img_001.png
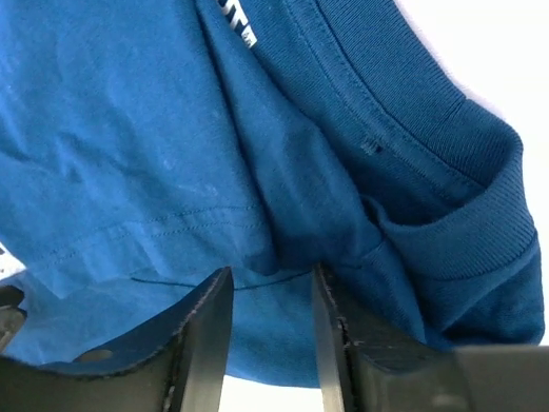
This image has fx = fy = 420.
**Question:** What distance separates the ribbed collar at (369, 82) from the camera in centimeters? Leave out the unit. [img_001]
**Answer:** 11.2

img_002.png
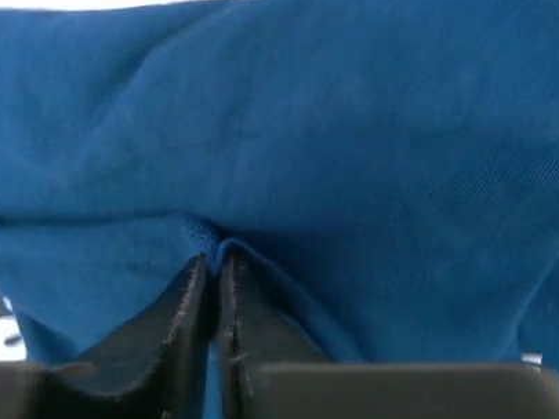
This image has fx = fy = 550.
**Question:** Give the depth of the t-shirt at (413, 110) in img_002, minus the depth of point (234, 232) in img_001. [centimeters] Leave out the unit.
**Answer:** -3.2

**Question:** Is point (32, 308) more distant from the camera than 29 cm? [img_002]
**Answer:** No

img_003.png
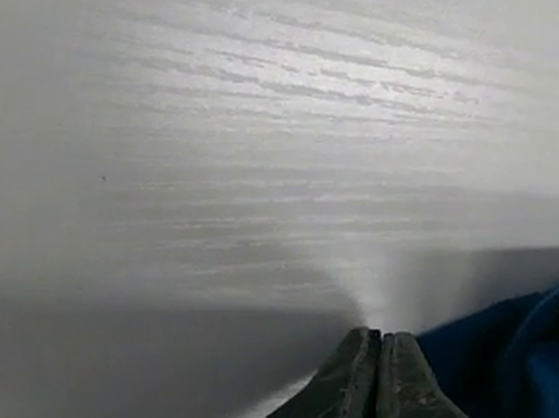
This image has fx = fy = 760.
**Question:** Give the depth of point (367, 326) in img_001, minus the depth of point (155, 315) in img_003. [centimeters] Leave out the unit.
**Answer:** -4.5

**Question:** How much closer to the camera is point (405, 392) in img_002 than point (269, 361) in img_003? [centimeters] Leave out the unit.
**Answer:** 11.1

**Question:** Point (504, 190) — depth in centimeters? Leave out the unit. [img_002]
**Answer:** 11.9

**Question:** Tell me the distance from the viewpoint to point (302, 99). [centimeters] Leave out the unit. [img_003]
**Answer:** 13.7

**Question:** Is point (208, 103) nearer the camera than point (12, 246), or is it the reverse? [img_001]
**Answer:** point (208, 103)

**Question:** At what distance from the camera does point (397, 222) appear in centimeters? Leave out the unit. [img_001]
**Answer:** 12.5

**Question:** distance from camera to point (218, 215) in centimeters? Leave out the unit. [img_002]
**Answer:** 13.9

